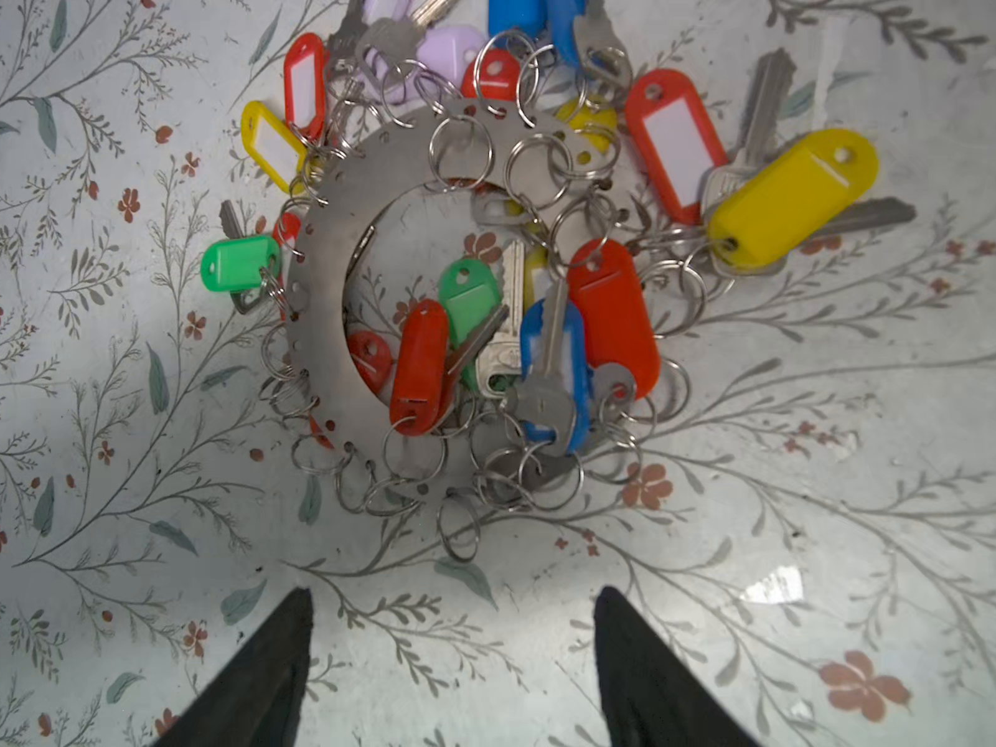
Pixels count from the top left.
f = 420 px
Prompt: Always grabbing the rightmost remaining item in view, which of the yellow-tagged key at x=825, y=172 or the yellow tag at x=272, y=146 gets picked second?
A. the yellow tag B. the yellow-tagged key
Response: A.

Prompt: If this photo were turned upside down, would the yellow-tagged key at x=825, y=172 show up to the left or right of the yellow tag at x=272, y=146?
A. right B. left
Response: B.

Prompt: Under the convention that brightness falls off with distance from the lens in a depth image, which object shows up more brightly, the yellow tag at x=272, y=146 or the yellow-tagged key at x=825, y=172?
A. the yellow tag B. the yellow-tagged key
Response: B.

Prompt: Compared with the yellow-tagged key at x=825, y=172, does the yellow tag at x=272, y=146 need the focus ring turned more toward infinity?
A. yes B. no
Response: A.

